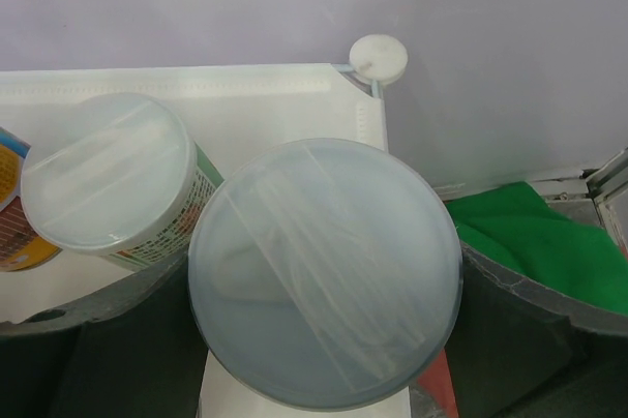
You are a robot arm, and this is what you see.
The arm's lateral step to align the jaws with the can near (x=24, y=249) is 5.9 inches to the left.
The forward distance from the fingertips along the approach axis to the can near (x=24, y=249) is 0.9 inches.
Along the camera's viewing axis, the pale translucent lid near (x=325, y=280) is 4.3 inches out.
